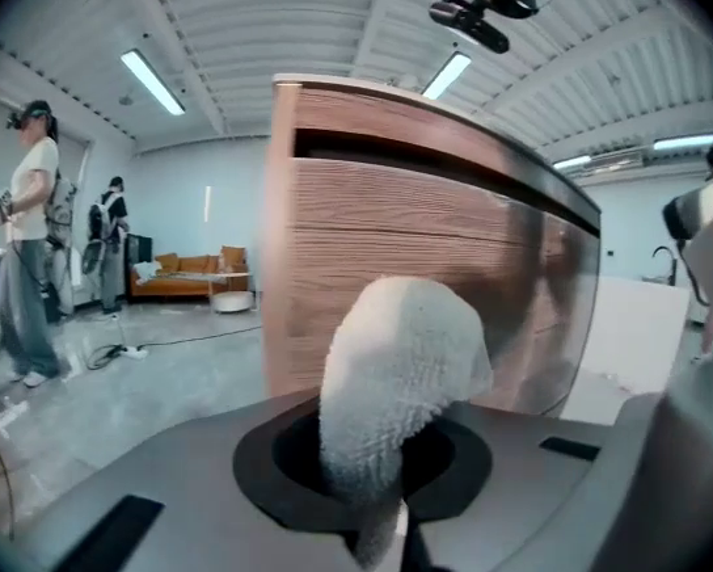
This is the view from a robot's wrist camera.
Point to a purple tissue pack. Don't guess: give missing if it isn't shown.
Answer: missing
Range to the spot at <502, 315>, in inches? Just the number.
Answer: 10.4
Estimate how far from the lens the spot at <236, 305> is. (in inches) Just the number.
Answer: 78.4
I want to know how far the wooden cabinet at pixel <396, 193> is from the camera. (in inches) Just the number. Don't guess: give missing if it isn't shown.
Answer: 7.4
